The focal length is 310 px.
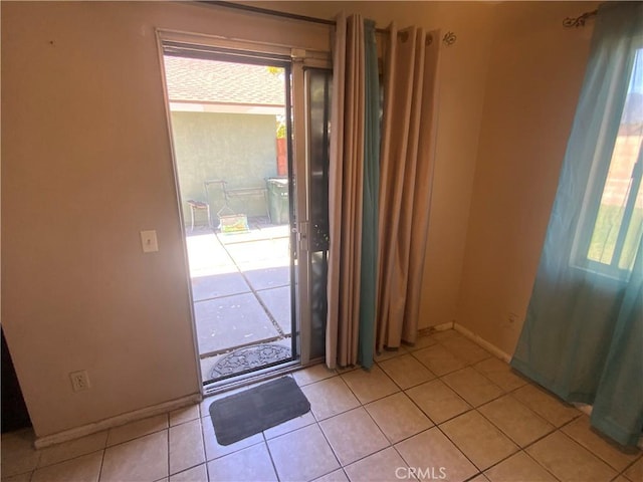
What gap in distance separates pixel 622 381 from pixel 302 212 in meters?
1.85

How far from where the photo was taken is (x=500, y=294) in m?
2.24

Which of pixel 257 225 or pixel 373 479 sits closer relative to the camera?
pixel 373 479

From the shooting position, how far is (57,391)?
1562 mm

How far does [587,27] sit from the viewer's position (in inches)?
62.5

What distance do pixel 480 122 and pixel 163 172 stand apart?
6.95ft

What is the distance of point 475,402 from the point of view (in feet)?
6.19

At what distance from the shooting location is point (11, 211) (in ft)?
4.24

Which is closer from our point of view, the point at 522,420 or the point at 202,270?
the point at 522,420

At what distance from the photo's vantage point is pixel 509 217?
2.11m

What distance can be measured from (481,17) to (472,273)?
179 cm

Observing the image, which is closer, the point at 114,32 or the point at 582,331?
the point at 114,32

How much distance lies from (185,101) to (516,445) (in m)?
5.40

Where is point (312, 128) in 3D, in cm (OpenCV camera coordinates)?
(-5, -65, 176)

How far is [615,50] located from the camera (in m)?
1.45

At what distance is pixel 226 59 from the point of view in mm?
1558

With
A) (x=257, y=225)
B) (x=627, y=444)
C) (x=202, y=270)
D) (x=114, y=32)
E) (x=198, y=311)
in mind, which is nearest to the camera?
(x=114, y=32)

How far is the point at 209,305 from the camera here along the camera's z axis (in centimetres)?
308

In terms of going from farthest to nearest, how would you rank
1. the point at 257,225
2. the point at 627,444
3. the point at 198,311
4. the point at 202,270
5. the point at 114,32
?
the point at 257,225 > the point at 202,270 > the point at 198,311 > the point at 627,444 > the point at 114,32

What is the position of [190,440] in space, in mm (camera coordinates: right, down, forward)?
(-694, 1055, 1625)

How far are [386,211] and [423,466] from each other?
140cm

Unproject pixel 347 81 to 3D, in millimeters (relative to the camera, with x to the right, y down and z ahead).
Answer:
(137, -850, 1639)

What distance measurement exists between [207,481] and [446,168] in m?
2.32
